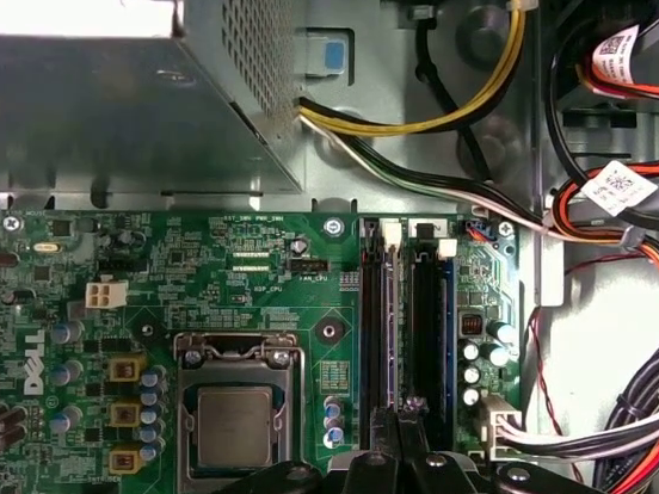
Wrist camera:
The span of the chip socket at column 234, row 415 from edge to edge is 0.030 m.
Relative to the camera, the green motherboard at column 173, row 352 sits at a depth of 0.193 m.
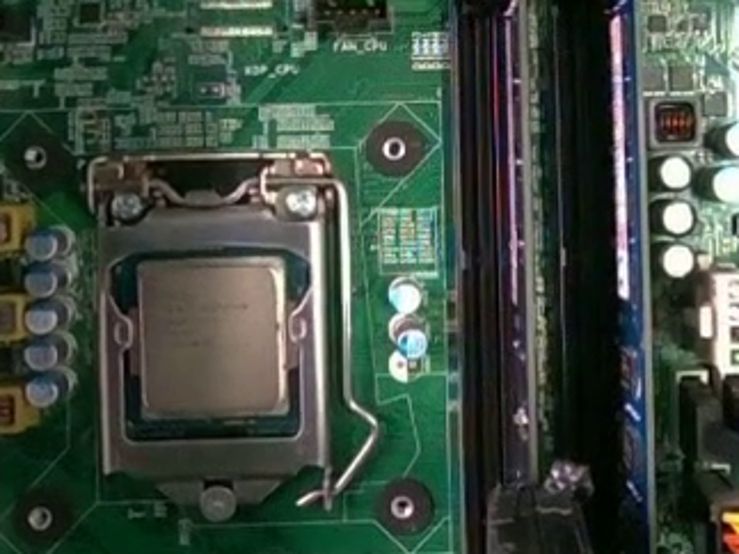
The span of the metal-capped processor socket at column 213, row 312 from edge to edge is 0.029 m.
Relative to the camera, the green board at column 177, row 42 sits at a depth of 0.191 m.
